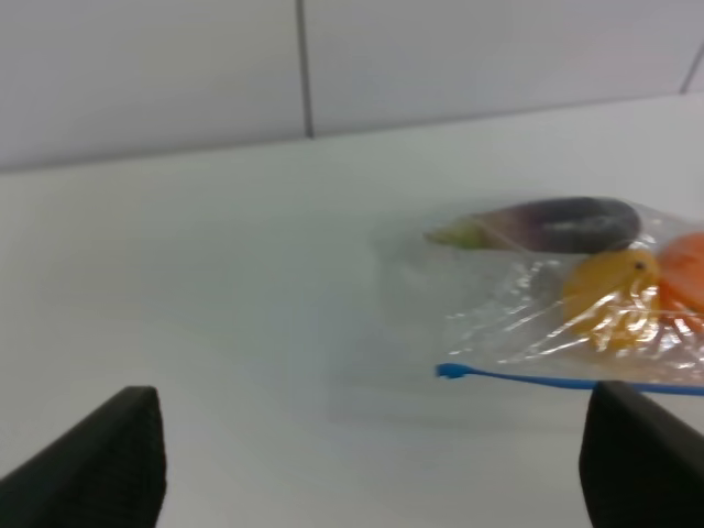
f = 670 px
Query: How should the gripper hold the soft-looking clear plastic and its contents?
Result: Gently, without squeezing hard
Query: How far is the point located at x=550, y=320 from the end effector fingertips? No need to be exact. Write numbers in words.
Result: Three hundred eighty-four millimetres.
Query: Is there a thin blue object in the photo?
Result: Yes, a thin blue object lies near the right side.
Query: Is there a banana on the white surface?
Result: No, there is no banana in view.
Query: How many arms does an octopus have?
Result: Eight arms
